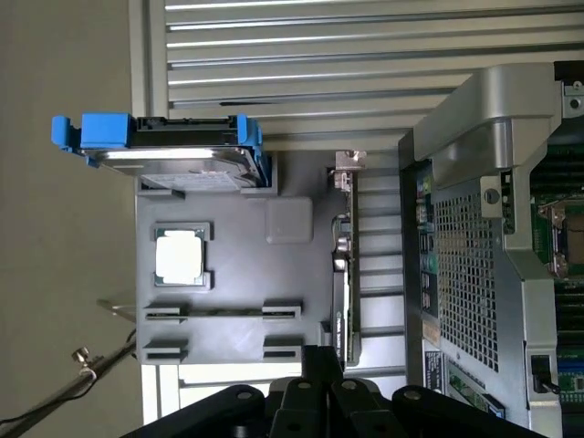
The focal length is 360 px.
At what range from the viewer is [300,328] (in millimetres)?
348

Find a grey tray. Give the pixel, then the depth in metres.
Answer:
(238, 274), 0.350 metres

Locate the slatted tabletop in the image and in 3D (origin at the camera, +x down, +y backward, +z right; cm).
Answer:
[319,55], at (-17.3, -36.8, 2.9)

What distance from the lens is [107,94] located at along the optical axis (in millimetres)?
1238

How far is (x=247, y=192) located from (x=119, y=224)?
3.515ft

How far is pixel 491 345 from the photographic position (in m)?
0.223

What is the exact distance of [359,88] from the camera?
14.42 inches

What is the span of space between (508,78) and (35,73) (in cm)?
154.1

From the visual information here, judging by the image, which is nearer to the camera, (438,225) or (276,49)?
(438,225)

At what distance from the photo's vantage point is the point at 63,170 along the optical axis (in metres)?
1.246

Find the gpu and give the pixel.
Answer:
[341, 264]

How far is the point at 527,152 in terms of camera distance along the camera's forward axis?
0.194 meters

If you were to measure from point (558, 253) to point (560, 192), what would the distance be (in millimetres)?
58

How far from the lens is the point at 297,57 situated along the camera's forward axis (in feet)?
1.208

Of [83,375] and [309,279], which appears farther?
[83,375]

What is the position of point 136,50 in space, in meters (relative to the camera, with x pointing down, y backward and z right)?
(-0.177, -0.365, -0.159)

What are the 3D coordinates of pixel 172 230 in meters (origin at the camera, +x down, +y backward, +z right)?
(0.007, -0.341, -0.112)

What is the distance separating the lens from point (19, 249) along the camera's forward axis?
4.067 ft

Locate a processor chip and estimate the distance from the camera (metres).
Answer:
(181,256), 0.336 metres

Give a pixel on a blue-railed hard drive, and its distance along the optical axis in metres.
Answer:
[172,154], 0.210 metres

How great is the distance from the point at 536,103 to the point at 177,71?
0.318 m

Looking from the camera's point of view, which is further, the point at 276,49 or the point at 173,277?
the point at 276,49
